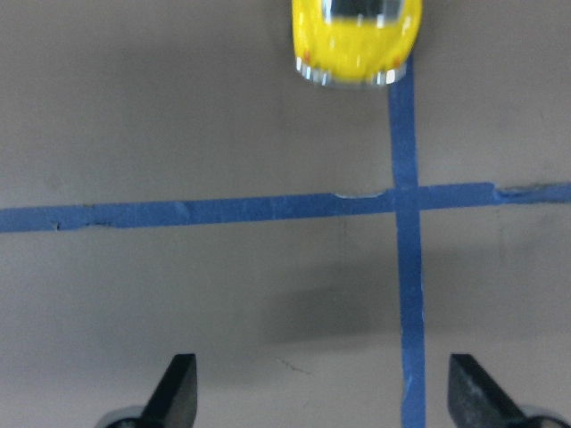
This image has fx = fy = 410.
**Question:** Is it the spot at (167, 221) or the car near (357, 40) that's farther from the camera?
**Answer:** spot at (167, 221)

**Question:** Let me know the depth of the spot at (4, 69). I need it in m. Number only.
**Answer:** 0.164

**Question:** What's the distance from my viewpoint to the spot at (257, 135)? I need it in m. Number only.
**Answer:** 0.169

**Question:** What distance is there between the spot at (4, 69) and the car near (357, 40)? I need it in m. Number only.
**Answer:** 0.139

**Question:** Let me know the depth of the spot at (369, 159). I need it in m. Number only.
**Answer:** 0.172

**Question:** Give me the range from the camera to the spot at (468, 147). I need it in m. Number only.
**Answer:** 0.173

